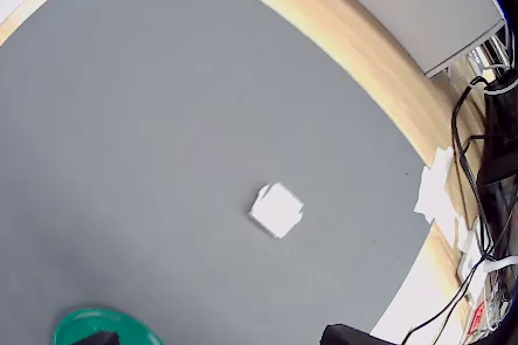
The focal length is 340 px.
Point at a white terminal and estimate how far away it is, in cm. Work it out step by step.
Location: (275, 209)
Opposite edges: (260, 225), (292, 193)
Size in pixels = √((292 − 260)² + (225 − 193)²) = 45 px
Physical size ≈ 2.7 cm
Distance = focal length × physical size ÷ size in pixels = 340 × 2.7 ÷ 45 = 20.4 cm
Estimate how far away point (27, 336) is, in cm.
15.7
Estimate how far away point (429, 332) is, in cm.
20.4
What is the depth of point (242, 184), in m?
0.204
